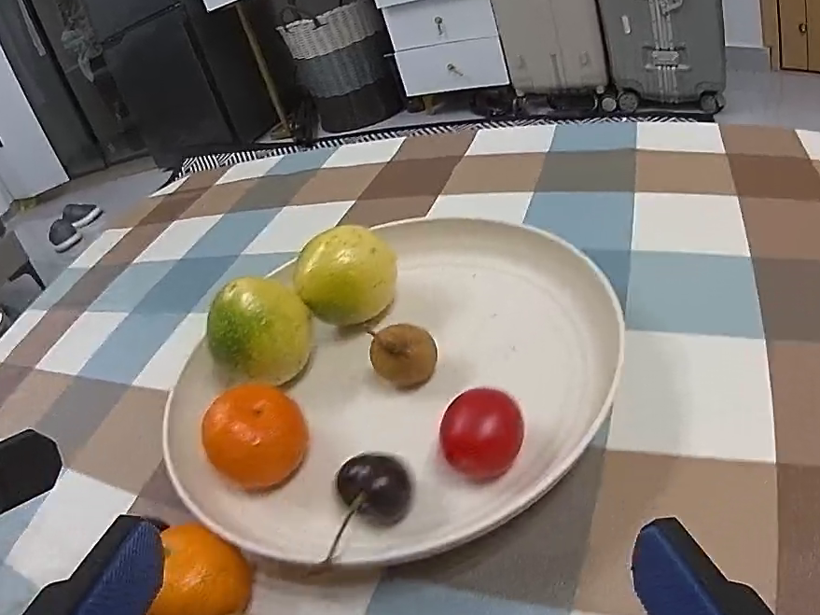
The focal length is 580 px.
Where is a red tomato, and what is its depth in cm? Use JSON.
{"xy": [482, 428], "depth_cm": 18.6}
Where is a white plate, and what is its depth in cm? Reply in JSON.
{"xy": [519, 314], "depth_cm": 25.8}
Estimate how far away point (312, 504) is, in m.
0.212
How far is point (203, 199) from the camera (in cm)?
50.4
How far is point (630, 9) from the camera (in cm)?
120.1
